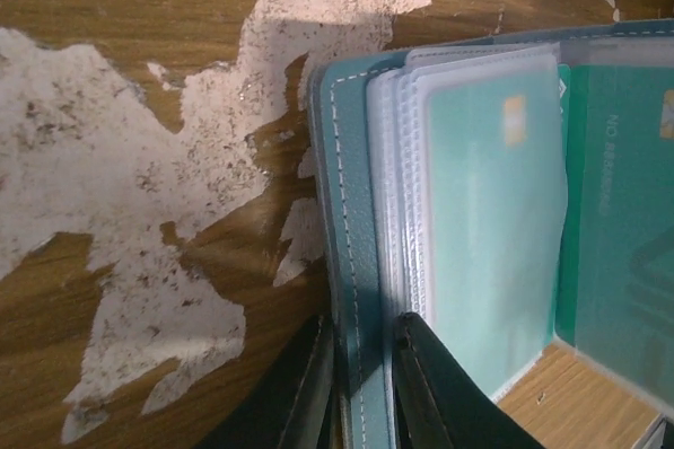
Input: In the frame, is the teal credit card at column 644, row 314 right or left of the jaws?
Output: Right.
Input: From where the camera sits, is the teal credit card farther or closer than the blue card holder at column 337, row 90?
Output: Farther.
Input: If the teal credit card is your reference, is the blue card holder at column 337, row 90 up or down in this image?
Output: Up.
